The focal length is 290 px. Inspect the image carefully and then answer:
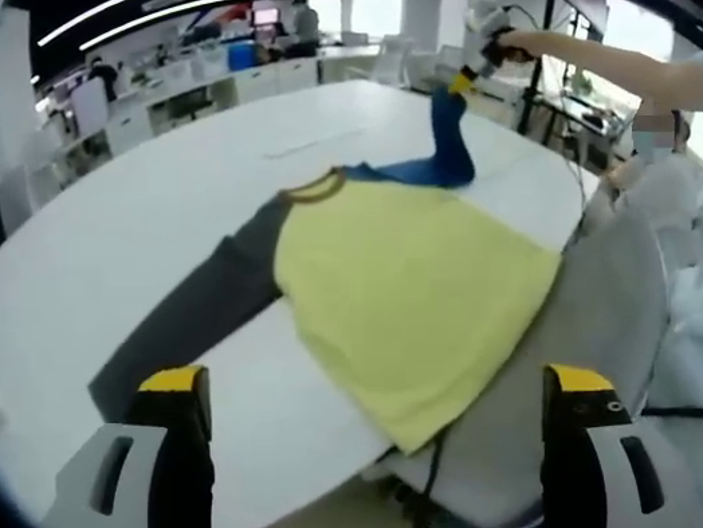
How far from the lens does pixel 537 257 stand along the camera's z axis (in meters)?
0.377

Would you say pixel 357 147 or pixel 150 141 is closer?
pixel 357 147

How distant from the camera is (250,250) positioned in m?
0.400

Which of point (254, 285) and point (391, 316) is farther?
point (254, 285)

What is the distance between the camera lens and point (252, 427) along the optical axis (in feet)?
0.773

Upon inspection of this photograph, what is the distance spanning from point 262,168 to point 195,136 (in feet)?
1.416

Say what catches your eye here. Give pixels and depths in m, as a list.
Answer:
- white table (134, 216): 0.482 m

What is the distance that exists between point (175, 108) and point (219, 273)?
3229 millimetres

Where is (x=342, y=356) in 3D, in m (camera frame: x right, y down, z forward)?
(-0.010, 0.097, 0.287)

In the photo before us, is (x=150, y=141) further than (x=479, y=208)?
Yes

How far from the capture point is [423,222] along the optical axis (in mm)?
437

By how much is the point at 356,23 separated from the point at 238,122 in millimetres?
5718

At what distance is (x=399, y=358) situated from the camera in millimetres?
286

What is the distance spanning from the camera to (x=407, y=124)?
2.484 ft

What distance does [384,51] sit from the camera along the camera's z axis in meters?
2.108

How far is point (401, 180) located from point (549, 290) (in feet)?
1.087

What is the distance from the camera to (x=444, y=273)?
14.34 inches

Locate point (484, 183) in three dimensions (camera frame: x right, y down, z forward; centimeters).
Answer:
(27.6, -16.6, 52.9)
